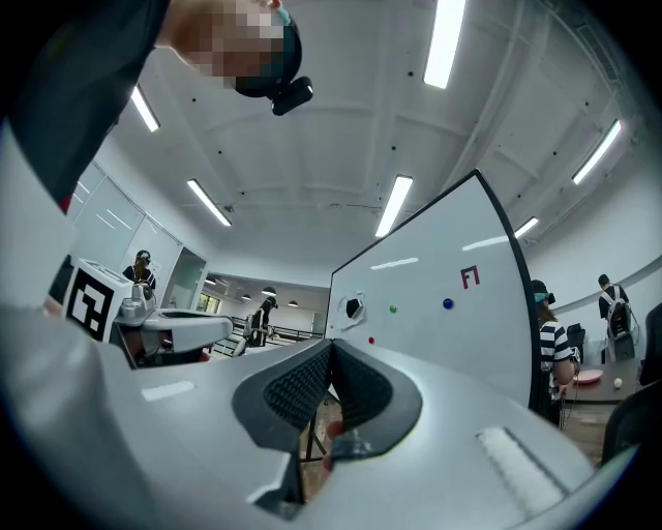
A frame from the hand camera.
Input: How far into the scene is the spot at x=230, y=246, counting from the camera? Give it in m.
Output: 4.21
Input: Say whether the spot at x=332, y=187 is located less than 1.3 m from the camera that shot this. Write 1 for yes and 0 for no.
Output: 0
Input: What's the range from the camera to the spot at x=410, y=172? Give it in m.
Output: 2.32
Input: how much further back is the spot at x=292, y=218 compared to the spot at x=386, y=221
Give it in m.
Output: 1.57
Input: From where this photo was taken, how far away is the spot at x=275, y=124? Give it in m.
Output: 1.86
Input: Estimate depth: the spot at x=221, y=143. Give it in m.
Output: 2.06
